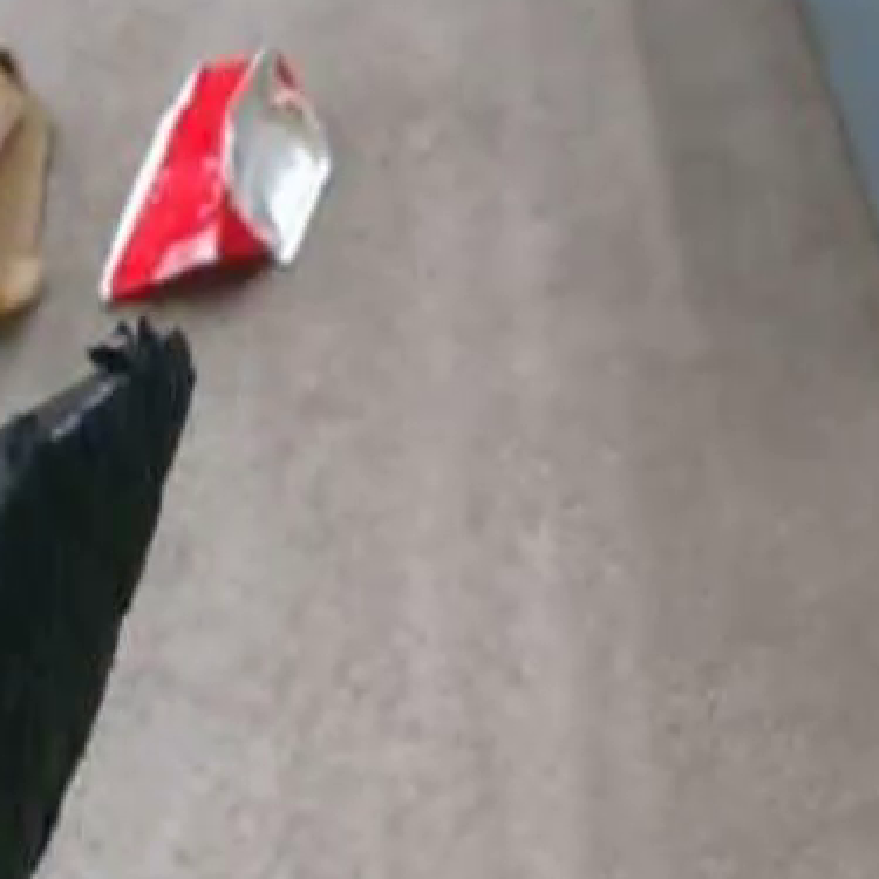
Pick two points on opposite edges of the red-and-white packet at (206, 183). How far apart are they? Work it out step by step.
Actual size ≈ 9.9 cm
Endpoints: (144, 158), (308, 225)
Apparent size = √((308 - 144)² + (225 - 158)²) = 177 px
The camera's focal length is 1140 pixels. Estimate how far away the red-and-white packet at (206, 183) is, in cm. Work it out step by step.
Distance = focal length · actual size / apparent size = 1140 · 9.9 / 177 = 63.8 cm
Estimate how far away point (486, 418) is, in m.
0.574
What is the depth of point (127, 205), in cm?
65.2
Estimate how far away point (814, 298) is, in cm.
63.1
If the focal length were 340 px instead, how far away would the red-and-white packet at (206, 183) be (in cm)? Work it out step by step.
Distance = focal length · actual size / apparent size = 340 · 9.9 / 177 = 19.0 cm
